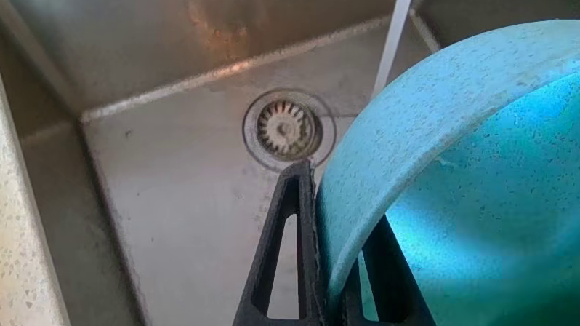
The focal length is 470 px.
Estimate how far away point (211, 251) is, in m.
0.550
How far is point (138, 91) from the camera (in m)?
0.592
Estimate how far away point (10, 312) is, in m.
0.294
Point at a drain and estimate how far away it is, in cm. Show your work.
Position in the image: (287, 120)
Edge pixels: (243, 135), (333, 121)
Apparent span = √((333 − 243)² + (135 − 121)²) = 91 px
True span ≈ 12.1 cm
Distance from the camera = focal length × true span ÷ apparent span = 470 × 12.1 ÷ 91 = 62.5 cm
